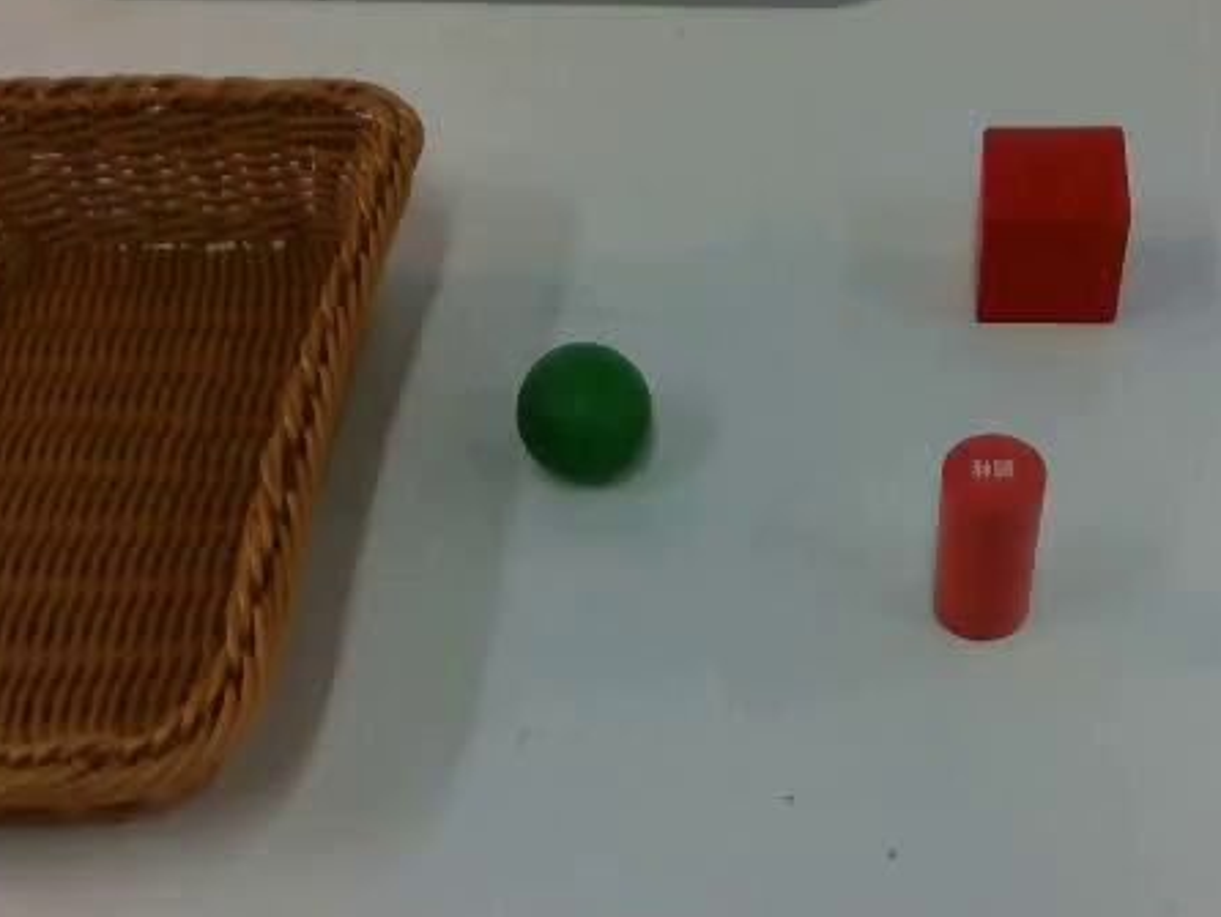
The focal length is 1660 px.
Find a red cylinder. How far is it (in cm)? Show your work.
Location: (989, 537)
Opposite edges: (933, 532), (1040, 542)
Size in the image = √((1040 - 933)² + (542 - 532)²) = 107 px
Actual size ≈ 3.0 cm
Depth = focal length · actual size / size in the image = 1660 · 3.0 / 107 = 46.5 cm
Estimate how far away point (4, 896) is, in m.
0.45
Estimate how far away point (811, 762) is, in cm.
46.6
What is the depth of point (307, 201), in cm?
60.3
